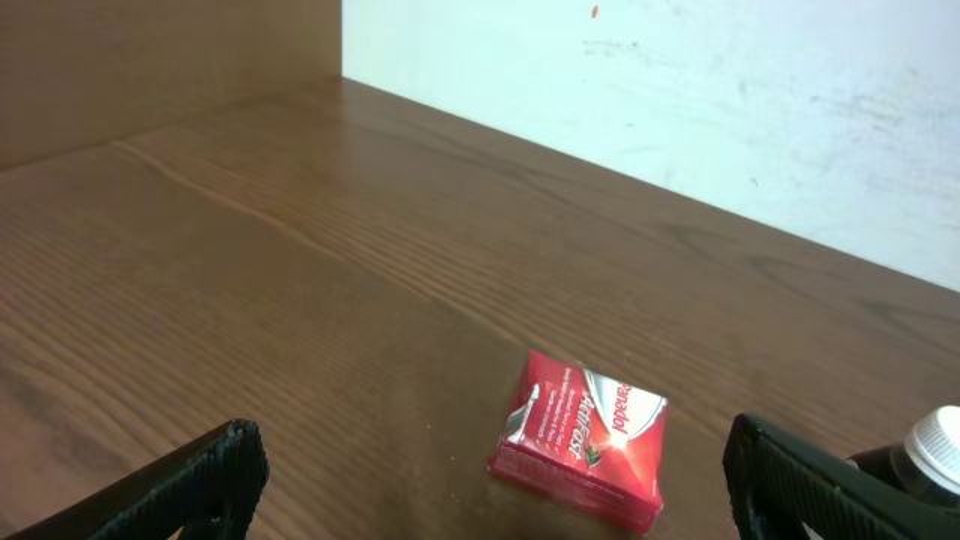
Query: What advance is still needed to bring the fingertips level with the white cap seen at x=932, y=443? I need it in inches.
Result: approx. 2.8 inches
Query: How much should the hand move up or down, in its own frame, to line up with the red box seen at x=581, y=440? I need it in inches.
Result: down by 4.5 inches
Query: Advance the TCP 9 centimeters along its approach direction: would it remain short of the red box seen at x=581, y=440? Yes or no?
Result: yes
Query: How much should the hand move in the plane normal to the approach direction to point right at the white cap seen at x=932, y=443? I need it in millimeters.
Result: right by 177 millimeters; down by 72 millimeters
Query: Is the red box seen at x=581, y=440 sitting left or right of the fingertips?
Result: right
